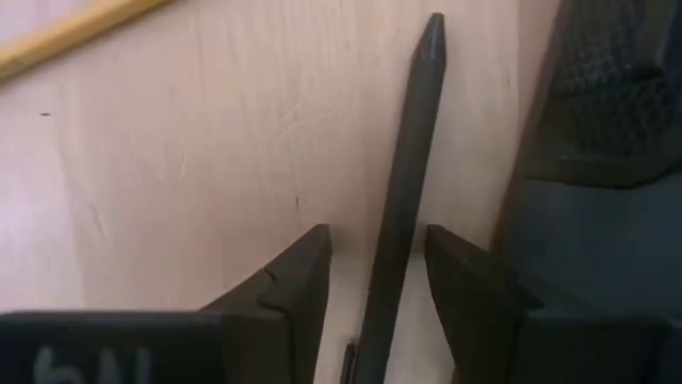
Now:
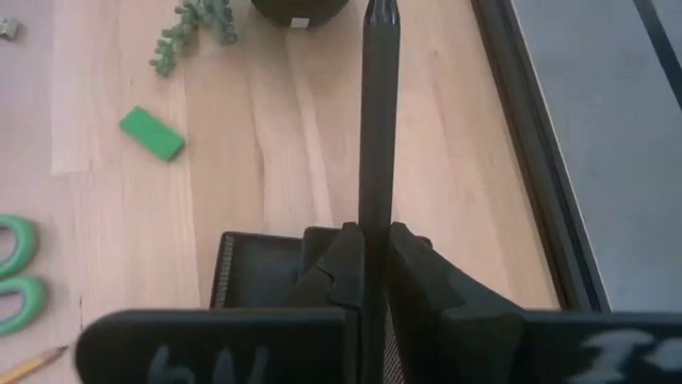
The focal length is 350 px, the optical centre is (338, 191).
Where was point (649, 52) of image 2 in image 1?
out of view
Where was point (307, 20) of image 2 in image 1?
out of view
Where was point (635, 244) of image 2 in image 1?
out of view
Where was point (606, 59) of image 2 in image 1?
out of view
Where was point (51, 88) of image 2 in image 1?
out of view
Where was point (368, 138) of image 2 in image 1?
moved
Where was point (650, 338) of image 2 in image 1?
on the gripper
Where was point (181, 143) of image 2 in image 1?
out of view
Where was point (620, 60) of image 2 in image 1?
out of view
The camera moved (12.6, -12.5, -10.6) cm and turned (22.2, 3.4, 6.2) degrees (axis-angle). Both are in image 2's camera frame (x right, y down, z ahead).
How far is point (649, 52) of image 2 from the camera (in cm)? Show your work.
Match in image 1: out of view, so can't triangulate
Estimated depth ~ 119.9 cm
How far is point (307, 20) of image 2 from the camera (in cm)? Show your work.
Match in image 1: out of view, so can't triangulate
Estimated depth ~ 25.2 cm
